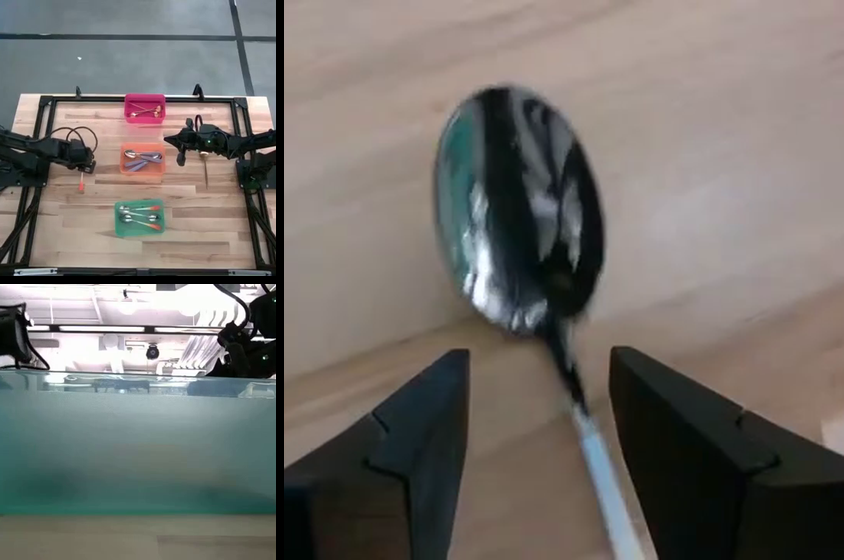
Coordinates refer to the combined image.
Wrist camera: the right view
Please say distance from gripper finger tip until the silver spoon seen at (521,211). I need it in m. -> 0.036
